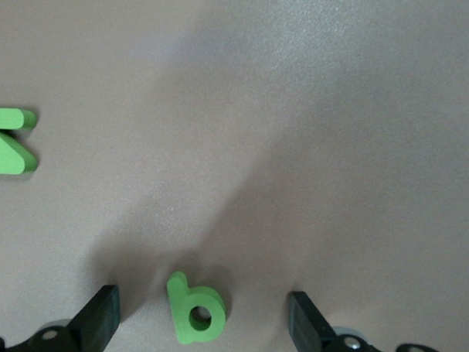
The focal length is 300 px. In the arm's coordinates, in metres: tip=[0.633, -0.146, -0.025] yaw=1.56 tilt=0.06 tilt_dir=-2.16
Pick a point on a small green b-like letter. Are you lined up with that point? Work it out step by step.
Small green b-like letter: pixel (195, 307)
Spot straight below the gripper: (205, 302)
Offset right in the image ≈ -0.002 m
Offset up in the image ≈ 0.007 m
Image right, in the arm's axes = (cos(yaw), sin(yaw)) = (cos(1.56), sin(1.56)) = (0.011, 1.000)
Image up, in the arm's axes = (-sin(yaw), cos(yaw)) = (-1.000, 0.011)
Move = offset right × image right + offset up × image up = -0.002 × (0.011, 1.000) + 0.007 × (-1.000, 0.011) = (-0.007, -0.002) m
Target = tip + move = (0.633, -0.146) + (-0.007, -0.002) = (0.626, -0.148) m
Distance to move = √((-0.007)² + (-0.002)²) = 0.007 m
Lined up (within 0.02 m)? 0.007 < 0.02, so yes
